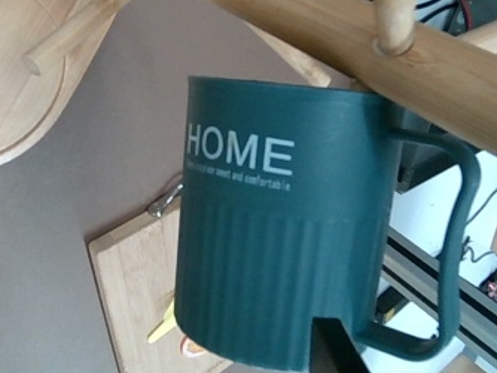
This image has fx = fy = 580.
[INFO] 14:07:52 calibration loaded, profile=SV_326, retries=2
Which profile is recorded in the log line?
The recorded profile is SV_326.
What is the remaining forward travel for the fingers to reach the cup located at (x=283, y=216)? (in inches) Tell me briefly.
Around 1.0 inches forward.
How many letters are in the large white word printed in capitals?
There are four letters in the large white word.
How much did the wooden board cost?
Can't tell from the photo.
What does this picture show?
A dark teal mug with white lettering is seen up close beside a wooden rod, with a light wooden board and a round wooden item on a brownish-grey surface behind it.
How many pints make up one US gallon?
Eight pints
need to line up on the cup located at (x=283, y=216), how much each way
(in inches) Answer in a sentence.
Shift 1.8 inches to the right and 1.3 inches up.
